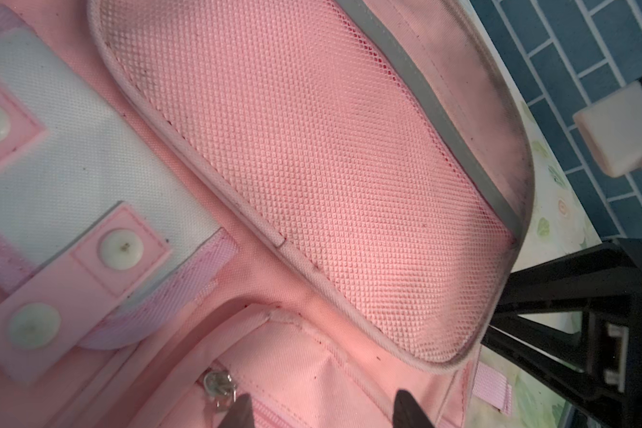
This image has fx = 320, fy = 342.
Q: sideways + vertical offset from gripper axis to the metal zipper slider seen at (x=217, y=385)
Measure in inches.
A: You'd move 1.5 inches left and 0.9 inches down.
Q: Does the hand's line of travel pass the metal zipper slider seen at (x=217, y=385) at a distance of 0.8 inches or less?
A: No.
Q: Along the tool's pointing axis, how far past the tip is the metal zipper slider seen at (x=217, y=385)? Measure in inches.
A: 0.9 inches in the pointing direction.
